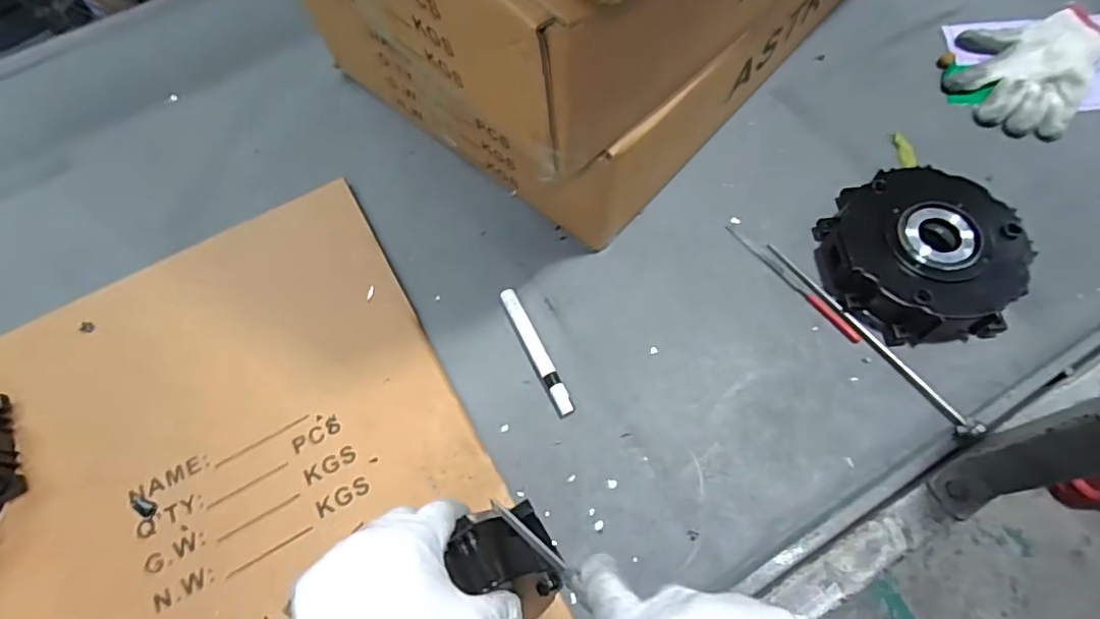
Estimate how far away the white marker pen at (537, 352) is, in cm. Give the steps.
Opposite edges: (504, 290), (569, 415)
Physical size parallel to the image plane ≈ 14.0 cm
Size in pixels = √((569 - 504)² + (415 - 290)²) = 141 px
Focal length ≈ 570 px
Distance from the camera = focal length · physical size / size in pixels = 570 · 14.0 / 141 = 56.6 cm
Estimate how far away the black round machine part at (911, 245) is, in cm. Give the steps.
Opposite edges: (814, 253), (1036, 253)
Physical size parallel to the image plane ≈ 22.2 cm
Size in pixels = 1036 - 814 = 222 px
Distance from the camera = focal length · physical size / size in pixels = 570 · 22.2 / 222 = 57.0 cm
